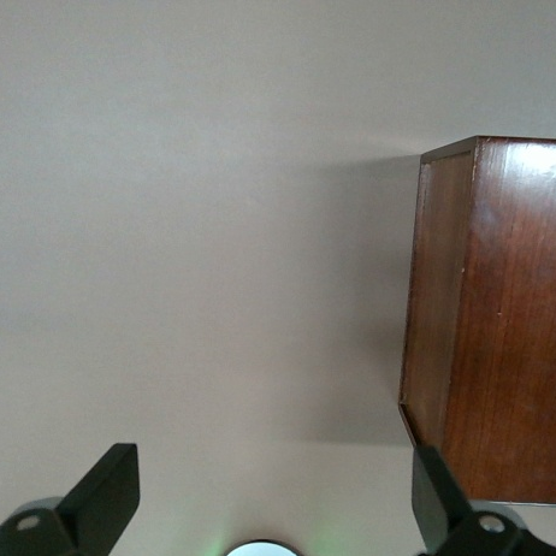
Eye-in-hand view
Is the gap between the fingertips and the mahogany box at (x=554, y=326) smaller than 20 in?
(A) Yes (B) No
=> A
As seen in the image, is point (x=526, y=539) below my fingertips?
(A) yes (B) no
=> A
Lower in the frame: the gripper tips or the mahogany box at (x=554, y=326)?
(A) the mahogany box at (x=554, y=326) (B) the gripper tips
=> B
